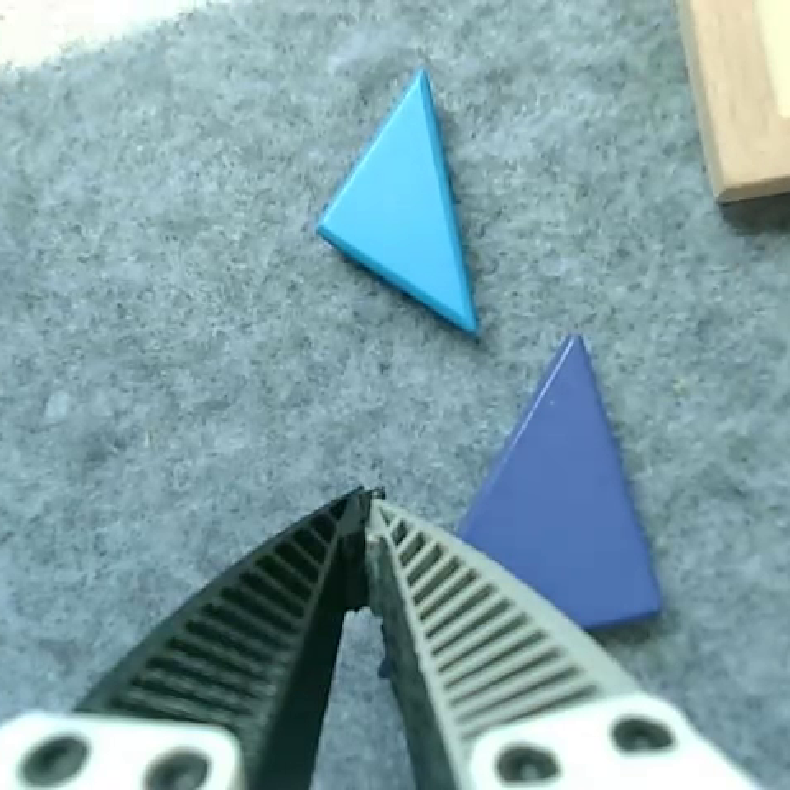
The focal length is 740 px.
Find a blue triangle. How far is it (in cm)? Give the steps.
Location: (389, 218)
Edge pixels: (317, 227), (451, 201)
Size in the image = √((451 − 317)² + (227 − 201)²) = 136 px
Actual size ≈ 2.4 cm
Distance = focal length × actual size ÷ size in the image = 740 × 2.4 ÷ 136 = 13.1 cm
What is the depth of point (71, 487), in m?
0.147
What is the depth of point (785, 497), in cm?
12.2
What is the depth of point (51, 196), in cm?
15.2
